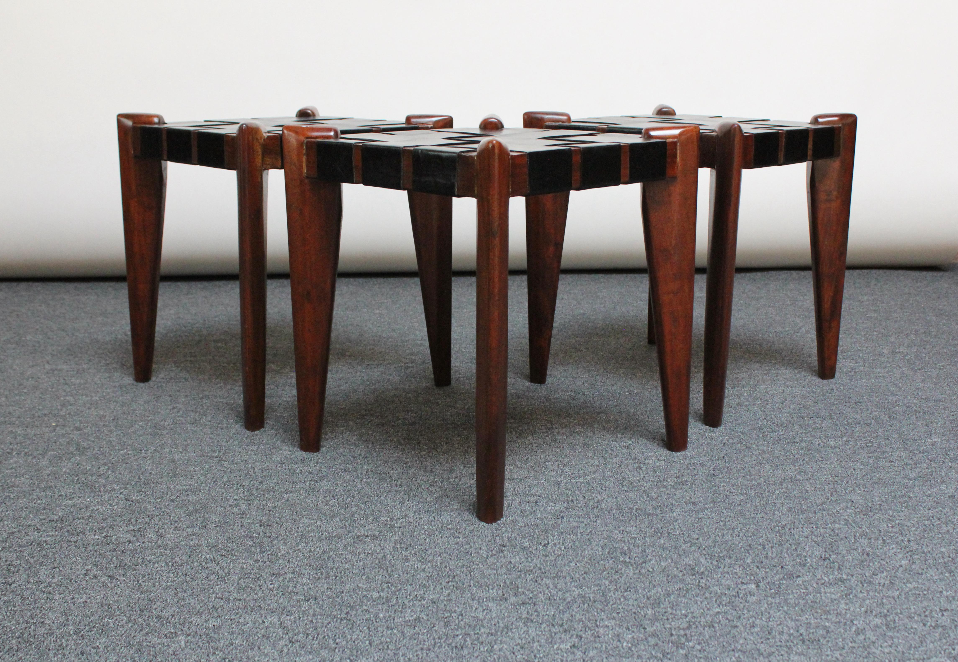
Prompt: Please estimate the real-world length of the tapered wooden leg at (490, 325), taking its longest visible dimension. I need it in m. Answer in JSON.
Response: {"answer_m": 0.44}

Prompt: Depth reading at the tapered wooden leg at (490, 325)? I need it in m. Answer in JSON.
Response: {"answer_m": 1.51}

